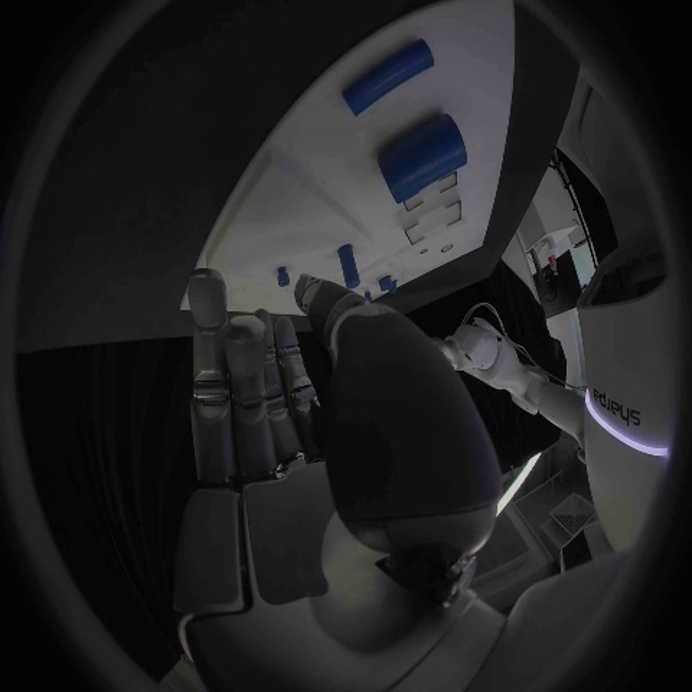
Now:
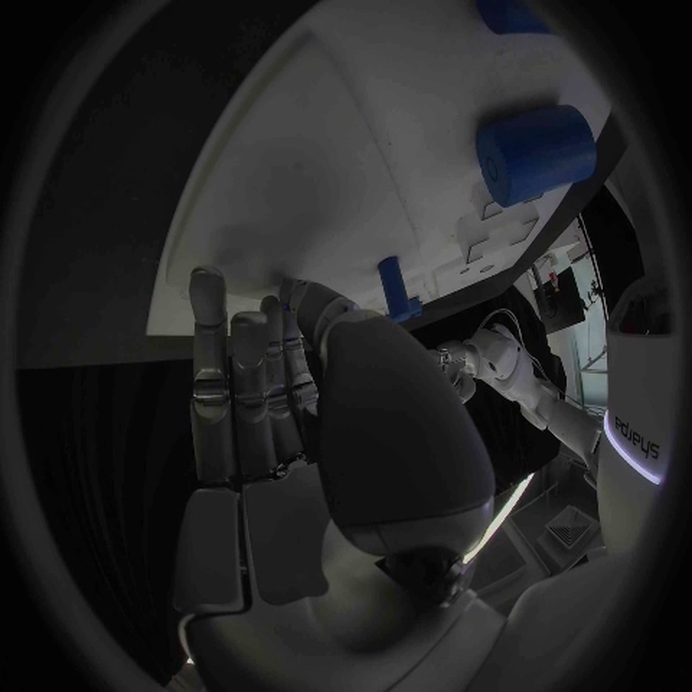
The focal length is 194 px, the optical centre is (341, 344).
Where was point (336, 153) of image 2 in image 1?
[282, 194]
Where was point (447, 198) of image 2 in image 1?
[375, 199]
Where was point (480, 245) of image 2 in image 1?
[415, 229]
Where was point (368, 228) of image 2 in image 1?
[319, 229]
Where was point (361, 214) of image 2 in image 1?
[310, 221]
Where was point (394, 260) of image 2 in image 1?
[349, 247]
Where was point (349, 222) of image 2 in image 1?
[303, 228]
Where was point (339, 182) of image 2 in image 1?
[289, 208]
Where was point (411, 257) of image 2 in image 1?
[361, 244]
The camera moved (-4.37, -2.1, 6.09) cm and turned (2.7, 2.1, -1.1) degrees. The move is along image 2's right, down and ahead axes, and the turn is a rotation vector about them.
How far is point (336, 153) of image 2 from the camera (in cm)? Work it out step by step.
Match in image 1: (282, 194)
Lens distortion: too large to triangulate
Estimated depth: about 6.4 cm
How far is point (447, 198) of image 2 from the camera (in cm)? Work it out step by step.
Match in image 1: (375, 199)
Lens distortion: too large to triangulate
Estimated depth: about 10.6 cm
